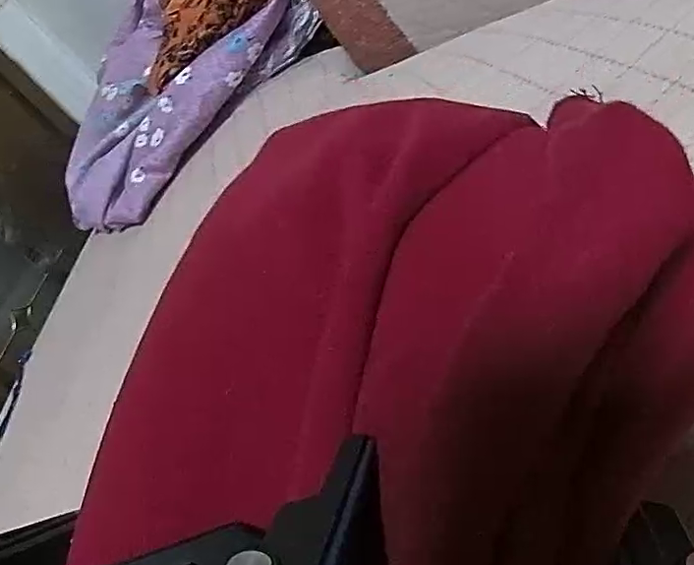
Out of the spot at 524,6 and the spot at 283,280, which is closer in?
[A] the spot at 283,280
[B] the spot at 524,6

[A]

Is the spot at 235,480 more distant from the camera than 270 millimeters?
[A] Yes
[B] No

[B]

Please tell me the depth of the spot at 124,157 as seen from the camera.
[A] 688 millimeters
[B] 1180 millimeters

[A]

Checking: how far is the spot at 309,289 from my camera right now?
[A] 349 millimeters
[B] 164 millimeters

[B]

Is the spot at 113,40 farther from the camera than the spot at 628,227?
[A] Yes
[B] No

[A]

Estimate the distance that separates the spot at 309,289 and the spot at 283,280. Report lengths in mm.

9 millimeters

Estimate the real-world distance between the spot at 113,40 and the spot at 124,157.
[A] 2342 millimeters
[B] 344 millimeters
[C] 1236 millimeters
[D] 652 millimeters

[B]

